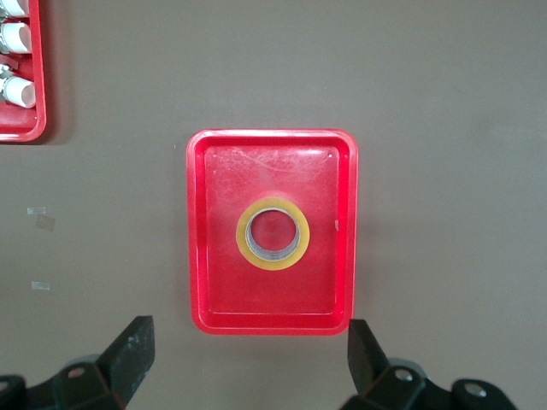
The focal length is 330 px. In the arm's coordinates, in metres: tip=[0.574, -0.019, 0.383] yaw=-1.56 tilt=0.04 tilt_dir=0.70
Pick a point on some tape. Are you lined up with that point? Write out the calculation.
Tape: at (273, 232)
Spot straight below the gripper: (272, 222)
Offset right in the image ≈ 0.003 m
Offset up in the image ≈ -0.019 m
Image right, in the arm's axes = (cos(yaw), sin(yaw)) = (cos(-1.56), sin(-1.56)) = (0.011, -1.000)
Image up, in the arm's axes = (-sin(yaw), cos(yaw)) = (1.000, 0.011)
Move = offset right · image right + offset up · image up = 0.003 · (0.011, -1.000) + (-0.019) · (1.000, 0.011) = (-0.019, -0.003) m
New position = tip + move = (0.574, -0.019) + (-0.019, -0.003) = (0.555, -0.022) m
Distance to move = √((-0.019)² + (-0.003)²) = 0.019 m
Lined up (within 0.02 m)? 0.019 < 0.02, so yes
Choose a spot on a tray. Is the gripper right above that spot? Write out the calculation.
Tray: at (197, 240)
Spot straight below the gripper: (272, 222)
Offset right in the image ≈ -0.118 m
Offset up in the image ≈ -0.026 m
Image right, in the arm's axes = (cos(yaw), sin(yaw)) = (cos(-1.56), sin(-1.56)) = (0.011, -1.000)
Image up, in the arm's axes = (-sin(yaw), cos(yaw)) = (1.000, 0.011)
Move = offset right · image right + offset up · image up = -0.118 · (0.011, -1.000) + (-0.026) · (1.000, 0.011) = (-0.027, 0.118) m
New position = tip + move = (0.574, -0.019) + (-0.027, 0.118) = (0.547, 0.099) m
Distance to move = √((-0.027)² + 0.118²) = 0.121 m
Lined up (within 0.02 m)? 0.121 ≥ 0.02, so no
